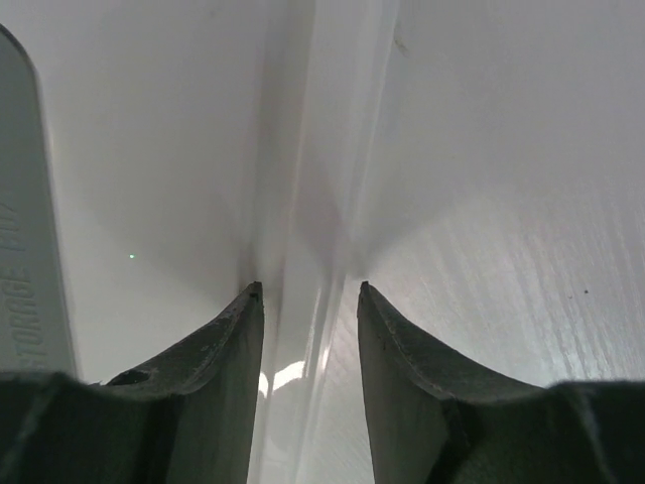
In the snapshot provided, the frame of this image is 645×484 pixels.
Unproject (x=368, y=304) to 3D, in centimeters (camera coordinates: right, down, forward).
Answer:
(1.3, 1.7, 12.2)

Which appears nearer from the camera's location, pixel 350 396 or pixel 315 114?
pixel 315 114

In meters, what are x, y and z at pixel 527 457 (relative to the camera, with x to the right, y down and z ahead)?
(0.018, 0.019, 0.039)

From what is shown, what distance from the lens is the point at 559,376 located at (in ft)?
0.58

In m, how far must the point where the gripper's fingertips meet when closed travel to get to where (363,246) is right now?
0.02

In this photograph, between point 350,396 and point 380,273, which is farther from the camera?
point 350,396

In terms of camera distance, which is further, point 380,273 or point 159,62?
point 380,273

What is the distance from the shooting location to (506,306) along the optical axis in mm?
160

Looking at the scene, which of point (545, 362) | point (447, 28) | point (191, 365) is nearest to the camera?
point (191, 365)

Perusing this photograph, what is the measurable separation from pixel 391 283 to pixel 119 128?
104 mm

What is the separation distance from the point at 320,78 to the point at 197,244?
0.227 feet

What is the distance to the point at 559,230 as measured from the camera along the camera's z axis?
146mm

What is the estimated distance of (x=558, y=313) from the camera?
0.16 meters

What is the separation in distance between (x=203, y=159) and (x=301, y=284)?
0.06 m

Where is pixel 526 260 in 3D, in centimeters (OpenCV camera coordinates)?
(7.1, 0.6, 15.2)

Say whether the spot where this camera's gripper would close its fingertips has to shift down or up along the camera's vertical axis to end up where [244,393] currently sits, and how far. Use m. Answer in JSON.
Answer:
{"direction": "down", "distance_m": 0.019}

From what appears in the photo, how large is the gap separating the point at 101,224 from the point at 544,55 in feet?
0.48

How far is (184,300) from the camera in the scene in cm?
16.1

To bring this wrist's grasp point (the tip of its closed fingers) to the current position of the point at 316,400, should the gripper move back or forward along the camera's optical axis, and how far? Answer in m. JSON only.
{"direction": "forward", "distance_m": 0.034}

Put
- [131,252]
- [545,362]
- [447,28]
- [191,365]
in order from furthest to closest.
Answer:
[545,362] → [131,252] → [447,28] → [191,365]

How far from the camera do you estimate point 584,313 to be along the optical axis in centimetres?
16.1

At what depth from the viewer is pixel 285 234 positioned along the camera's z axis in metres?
0.15

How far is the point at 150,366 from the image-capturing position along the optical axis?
0.260 feet

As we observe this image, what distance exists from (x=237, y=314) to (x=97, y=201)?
0.231 ft

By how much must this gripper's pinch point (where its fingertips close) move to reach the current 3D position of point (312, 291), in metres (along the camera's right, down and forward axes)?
(0.001, 0.001, 0.008)

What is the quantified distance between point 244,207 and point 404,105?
6.0cm

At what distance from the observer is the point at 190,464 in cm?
6.1
